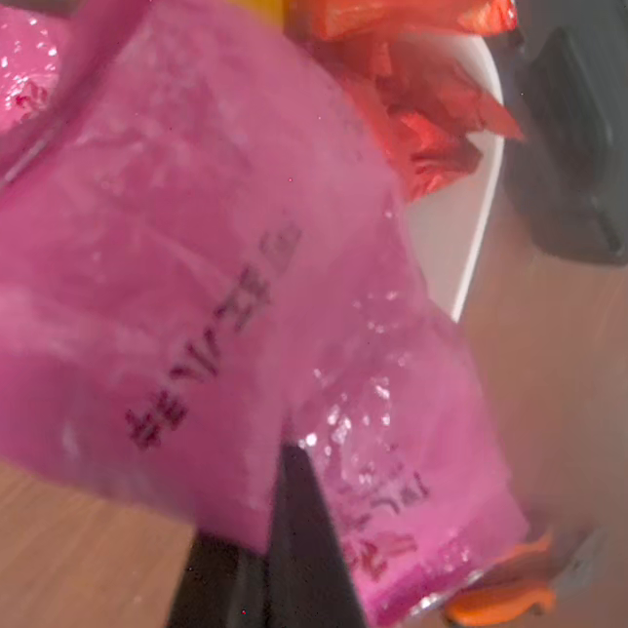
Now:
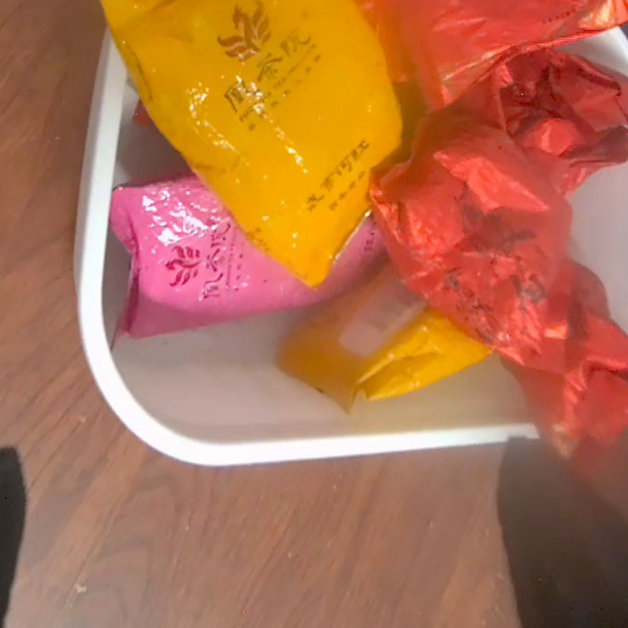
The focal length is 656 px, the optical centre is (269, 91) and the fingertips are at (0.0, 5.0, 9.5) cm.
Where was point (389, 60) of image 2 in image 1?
out of view
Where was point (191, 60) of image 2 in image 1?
out of view
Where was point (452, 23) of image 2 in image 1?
out of view
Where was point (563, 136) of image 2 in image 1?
[424, 132]
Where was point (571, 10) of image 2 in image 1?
out of view
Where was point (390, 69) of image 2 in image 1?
out of view
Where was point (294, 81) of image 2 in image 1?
out of view
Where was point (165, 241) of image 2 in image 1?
[21, 72]
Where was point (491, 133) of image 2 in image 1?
[360, 80]
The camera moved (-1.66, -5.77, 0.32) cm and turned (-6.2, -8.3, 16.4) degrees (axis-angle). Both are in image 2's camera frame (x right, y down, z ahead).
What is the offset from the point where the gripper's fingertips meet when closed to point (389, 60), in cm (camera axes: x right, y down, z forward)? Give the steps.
Match in image 1: out of view, so can't triangulate
Depth by eye ≈ 22.0 cm
Right of the camera = (x − centre x) × depth / focal length = (389 − 269) × 22.0 / 656 = 4.0 cm
Down from the camera = (y − centre y) × depth / focal length = (60 − 91) × 22.0 / 656 = -1.0 cm
Offset = (right, down, depth) − fingertips = (4.0, -1.0, 22.0) − (0.0, 5.0, 9.5) = (4.0, -6.0, 12.5) cm
Is that point where the fingertips would close? no
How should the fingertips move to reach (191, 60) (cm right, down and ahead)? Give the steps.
Match in image 1: out of view, so can't triangulate
Depth by eye ≈ 17.5 cm
Right of the camera = (x − centre x) × depth / focal length = (191 − 269) × 17.5 / 656 = -2.1 cm
Down from the camera = (y − centre y) × depth / focal length = (60 − 91) × 17.5 / 656 = -0.8 cm
Offset = (right, down, depth) − fingertips = (-2.1, -0.8, 17.5) − (0.0, 5.0, 9.5) = (-2.1, -5.8, 8.0) cm
Is that point where the fingertips would close? no
